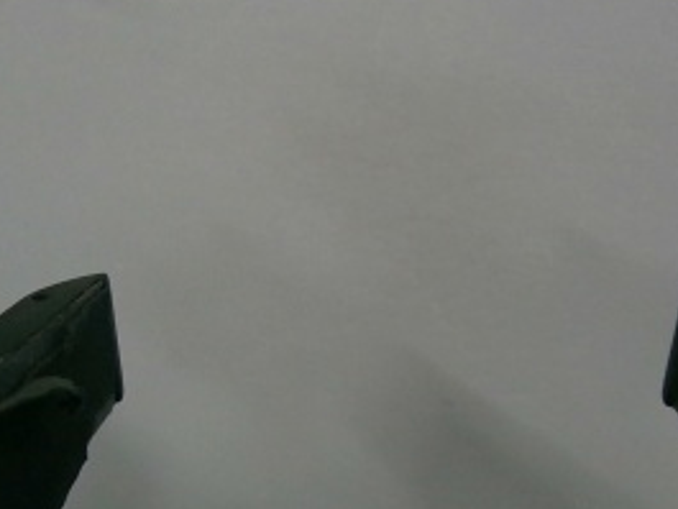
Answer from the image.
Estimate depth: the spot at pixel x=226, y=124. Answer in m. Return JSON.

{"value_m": 0.185}

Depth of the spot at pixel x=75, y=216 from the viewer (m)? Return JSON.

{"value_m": 0.173}

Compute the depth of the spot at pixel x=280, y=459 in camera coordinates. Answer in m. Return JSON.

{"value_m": 0.141}

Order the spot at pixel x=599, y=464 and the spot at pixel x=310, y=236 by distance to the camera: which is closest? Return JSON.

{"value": "spot at pixel x=599, y=464"}

